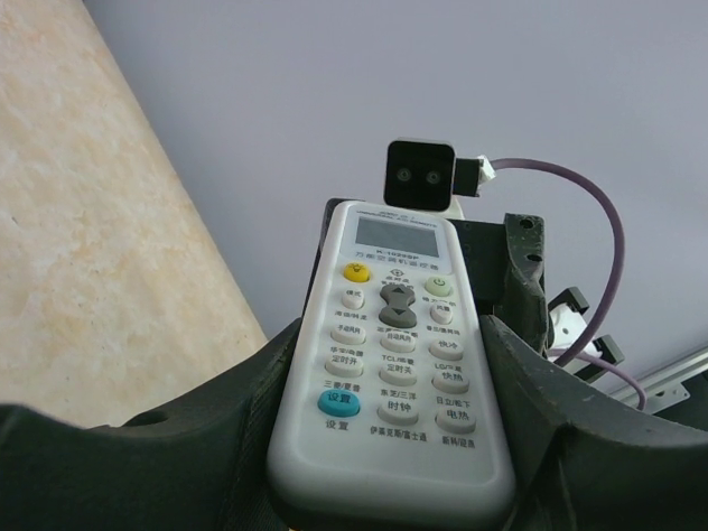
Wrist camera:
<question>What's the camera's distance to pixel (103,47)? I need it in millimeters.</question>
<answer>About 745 mm from the camera.</answer>
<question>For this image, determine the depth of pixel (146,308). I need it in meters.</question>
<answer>0.523 m.</answer>
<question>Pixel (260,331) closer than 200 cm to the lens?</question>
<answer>Yes</answer>
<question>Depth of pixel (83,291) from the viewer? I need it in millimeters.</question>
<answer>Roughly 445 mm.</answer>
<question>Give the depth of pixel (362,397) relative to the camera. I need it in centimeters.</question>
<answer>About 10.2 cm.</answer>
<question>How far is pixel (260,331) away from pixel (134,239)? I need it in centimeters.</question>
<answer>27.3 cm</answer>
